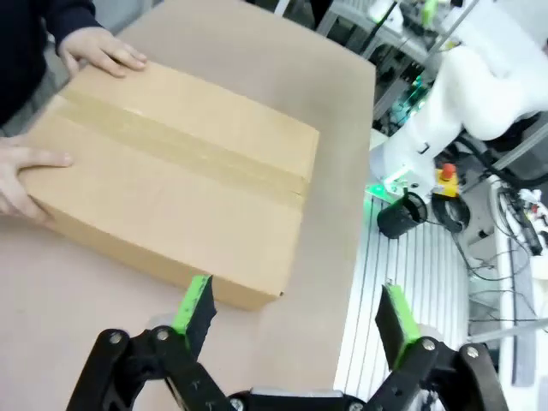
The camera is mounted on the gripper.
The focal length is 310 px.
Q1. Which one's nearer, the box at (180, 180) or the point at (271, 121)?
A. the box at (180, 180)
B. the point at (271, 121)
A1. A

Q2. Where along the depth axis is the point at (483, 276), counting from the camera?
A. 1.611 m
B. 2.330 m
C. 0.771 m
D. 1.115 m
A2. C

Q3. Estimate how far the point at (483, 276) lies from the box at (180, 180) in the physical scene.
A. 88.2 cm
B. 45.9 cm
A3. A

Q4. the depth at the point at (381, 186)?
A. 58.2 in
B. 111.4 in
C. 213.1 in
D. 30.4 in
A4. D

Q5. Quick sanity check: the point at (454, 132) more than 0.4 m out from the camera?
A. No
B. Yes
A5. B

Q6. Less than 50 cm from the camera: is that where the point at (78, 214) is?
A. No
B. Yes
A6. B

